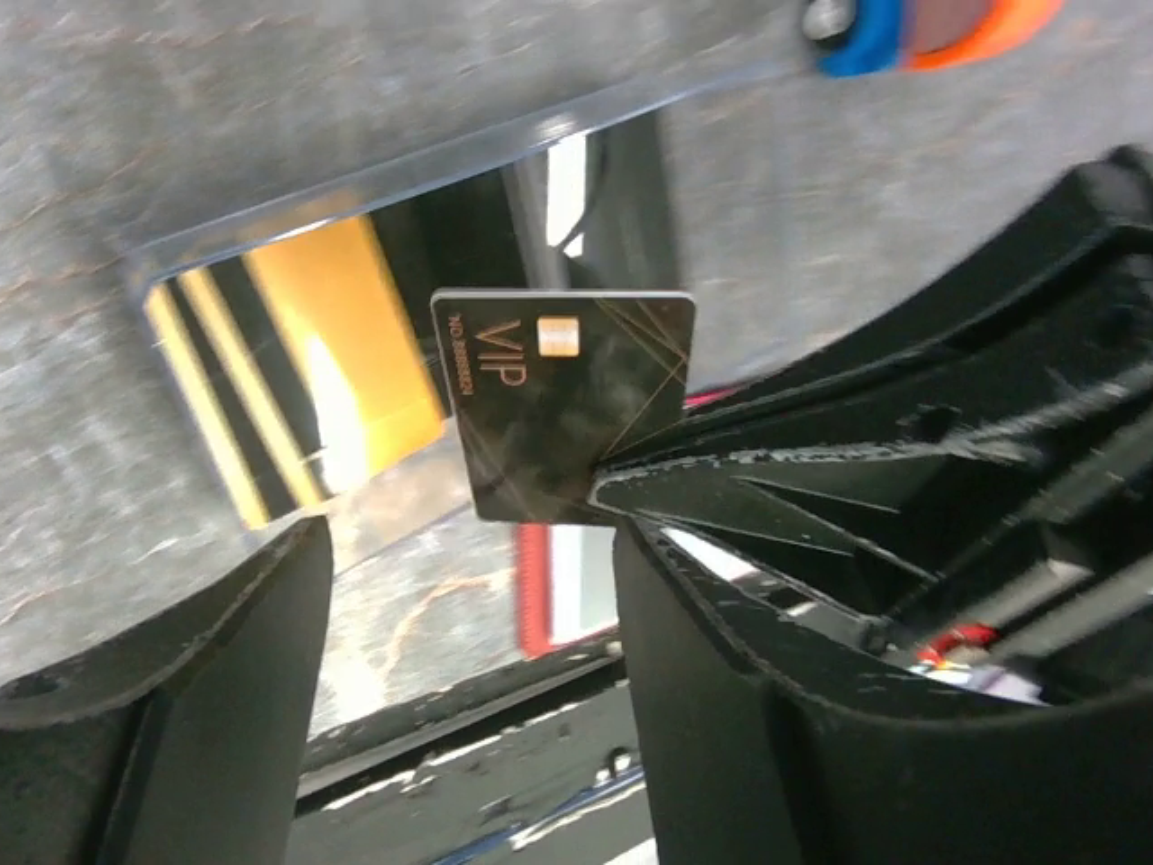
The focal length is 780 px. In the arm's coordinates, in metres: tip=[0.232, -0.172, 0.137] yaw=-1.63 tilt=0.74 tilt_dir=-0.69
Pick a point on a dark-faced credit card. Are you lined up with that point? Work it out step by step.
Dark-faced credit card: at (562, 359)
Where the gripper would land if lowered vertically: (308, 404)
Gap right in the image: about 0.034 m
Gap up in the image: about 0.026 m
Image right, in the arm's axes = (cos(yaw), sin(yaw)) = (cos(-1.63), sin(-1.63)) = (-0.059, -0.998)
Image up, in the arm's axes = (-sin(yaw), cos(yaw)) = (0.998, -0.059)
Move = gap right * image right + gap up * image up = 0.034 * (-0.059, -0.998) + 0.026 * (0.998, -0.059) = (0.024, -0.035) m
Goal = tip + move = (0.232, -0.172) + (0.024, -0.035) = (0.256, -0.207) m
Length of the move = sqrt(0.024^2 + (-0.035)^2) = 0.042 m
Lined up (within 0.02 m)? 0.042 >= 0.02, so no
